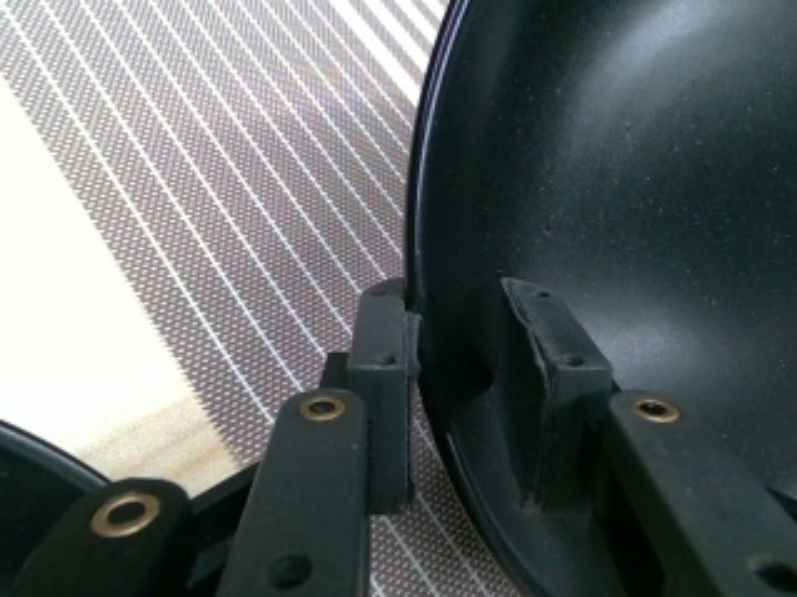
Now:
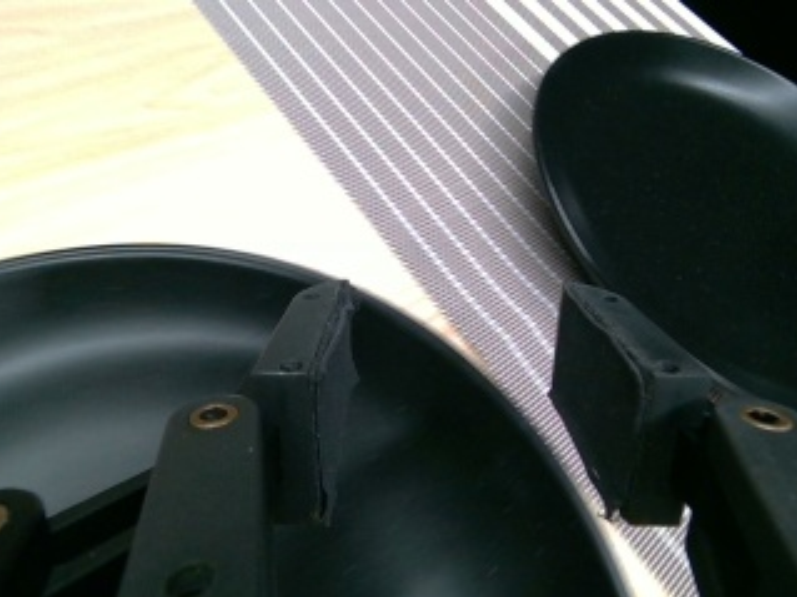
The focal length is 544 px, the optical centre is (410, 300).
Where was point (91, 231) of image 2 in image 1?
out of view
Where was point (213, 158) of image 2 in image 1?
out of view
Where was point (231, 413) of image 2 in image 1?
on the gripper
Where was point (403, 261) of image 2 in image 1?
[169, 342]
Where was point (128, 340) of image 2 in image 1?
out of view
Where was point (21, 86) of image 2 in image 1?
out of view
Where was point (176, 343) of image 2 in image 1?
out of view
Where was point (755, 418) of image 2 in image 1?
on the gripper
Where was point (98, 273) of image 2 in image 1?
out of view
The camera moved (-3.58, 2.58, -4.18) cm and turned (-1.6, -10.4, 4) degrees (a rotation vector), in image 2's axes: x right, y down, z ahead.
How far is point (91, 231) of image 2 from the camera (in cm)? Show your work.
In image 1: out of view, so can't triangulate
Estimated depth ≈ 17.8 cm
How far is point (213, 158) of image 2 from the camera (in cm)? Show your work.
In image 1: out of view, so can't triangulate
Estimated depth ≈ 20.5 cm
